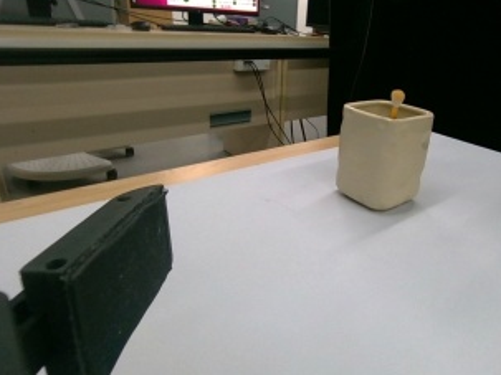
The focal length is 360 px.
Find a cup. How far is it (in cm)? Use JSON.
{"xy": [384, 142], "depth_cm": 36.7}
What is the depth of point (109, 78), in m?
1.294
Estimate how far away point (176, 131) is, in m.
1.523
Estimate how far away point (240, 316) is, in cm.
25.2
